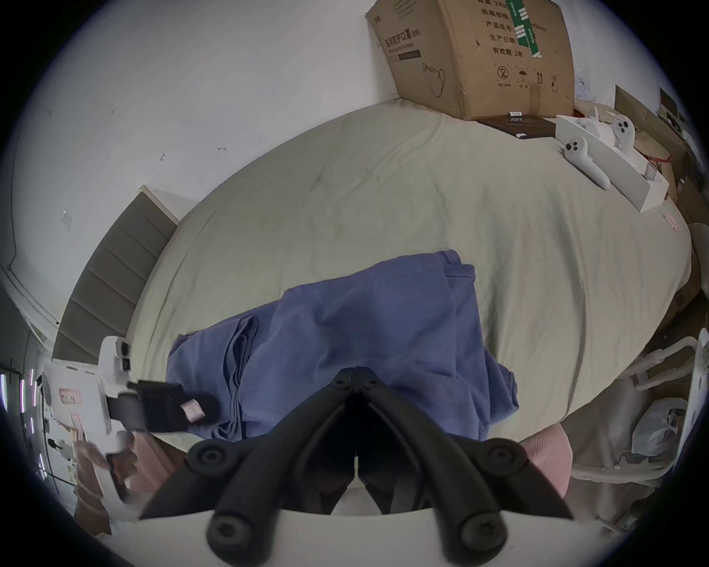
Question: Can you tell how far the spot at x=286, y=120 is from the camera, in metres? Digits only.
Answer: 0.776

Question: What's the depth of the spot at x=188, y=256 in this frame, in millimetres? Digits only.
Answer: 510

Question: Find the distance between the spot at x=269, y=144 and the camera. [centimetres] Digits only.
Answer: 85.2

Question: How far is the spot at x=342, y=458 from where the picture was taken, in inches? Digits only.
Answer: 2.7

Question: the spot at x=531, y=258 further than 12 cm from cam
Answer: yes

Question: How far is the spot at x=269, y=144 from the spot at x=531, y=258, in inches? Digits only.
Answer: 45.0

